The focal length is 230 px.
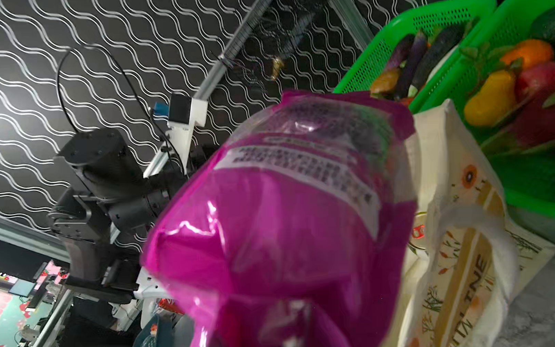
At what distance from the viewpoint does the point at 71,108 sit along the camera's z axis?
0.50 meters

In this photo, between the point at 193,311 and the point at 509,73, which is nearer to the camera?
the point at 193,311

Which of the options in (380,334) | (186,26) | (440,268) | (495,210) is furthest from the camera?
(186,26)

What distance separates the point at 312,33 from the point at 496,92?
48.5 centimetres

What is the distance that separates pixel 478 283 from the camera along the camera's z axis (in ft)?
0.96

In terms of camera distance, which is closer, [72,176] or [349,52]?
[72,176]

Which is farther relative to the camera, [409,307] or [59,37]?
[59,37]

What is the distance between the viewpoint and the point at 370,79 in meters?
0.71

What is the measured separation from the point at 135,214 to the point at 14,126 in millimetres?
486

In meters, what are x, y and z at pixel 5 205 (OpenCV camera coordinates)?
(-0.674, 0.074, 0.492)

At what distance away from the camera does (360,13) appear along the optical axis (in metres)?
0.74

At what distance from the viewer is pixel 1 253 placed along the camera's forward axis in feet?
1.90

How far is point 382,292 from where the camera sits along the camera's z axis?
0.255 feet

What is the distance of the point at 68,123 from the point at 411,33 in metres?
0.90

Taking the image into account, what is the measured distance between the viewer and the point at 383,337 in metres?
0.08

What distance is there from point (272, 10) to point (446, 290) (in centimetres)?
69.0

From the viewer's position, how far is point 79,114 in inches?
20.00

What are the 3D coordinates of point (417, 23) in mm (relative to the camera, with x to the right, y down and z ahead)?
(348, -354, 629)

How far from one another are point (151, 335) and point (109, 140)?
857 millimetres

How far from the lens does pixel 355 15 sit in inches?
29.35

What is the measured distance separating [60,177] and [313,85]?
772 millimetres

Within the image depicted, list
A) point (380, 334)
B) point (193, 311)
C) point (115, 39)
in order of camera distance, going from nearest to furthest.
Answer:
point (193, 311) → point (380, 334) → point (115, 39)

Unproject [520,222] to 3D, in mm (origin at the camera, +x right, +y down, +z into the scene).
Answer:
(346, 66, 377)
